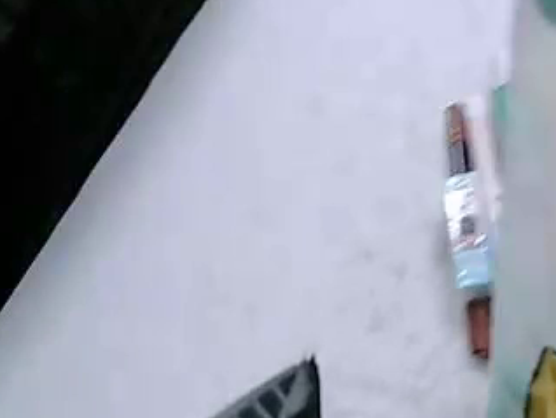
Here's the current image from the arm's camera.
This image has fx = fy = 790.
The depth of the slim pen near (464, 215) is 0.367 metres.
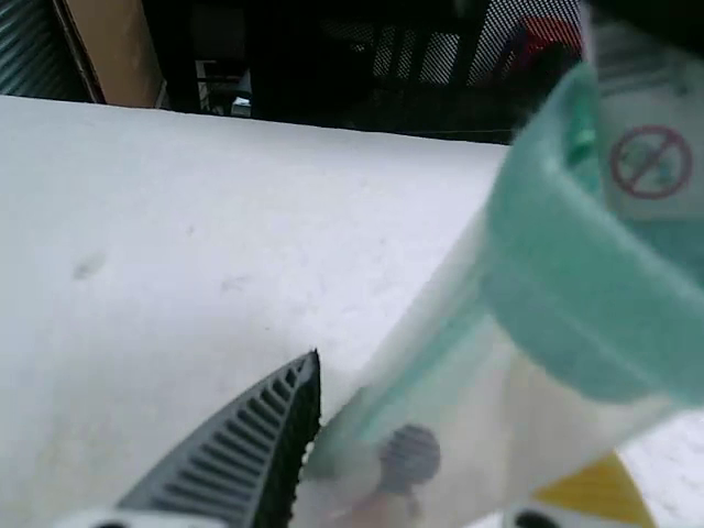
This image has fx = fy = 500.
The depth of pixel (39, 298) is 0.290 metres.
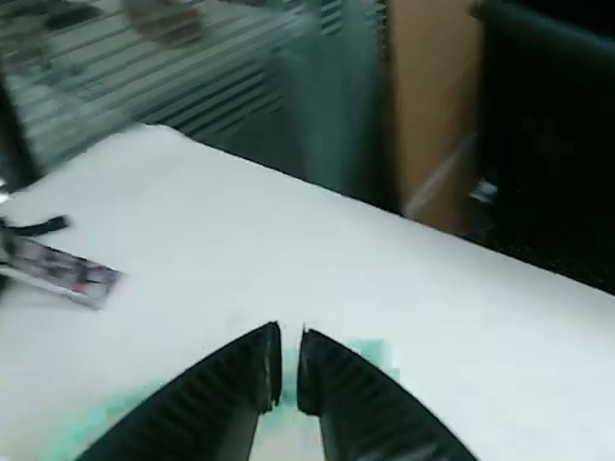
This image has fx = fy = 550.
The depth of the small card near (60, 273) is 0.523 metres.
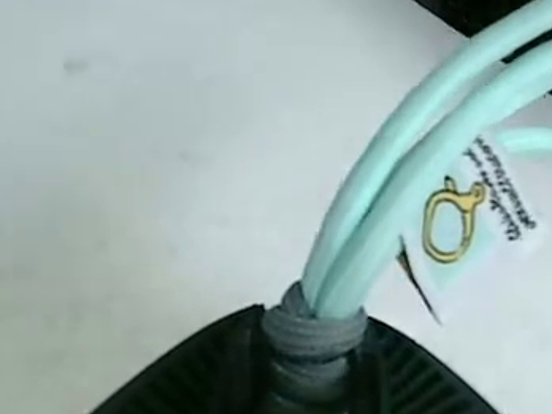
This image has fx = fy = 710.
The depth of pixel (490, 305) is 0.394 metres.
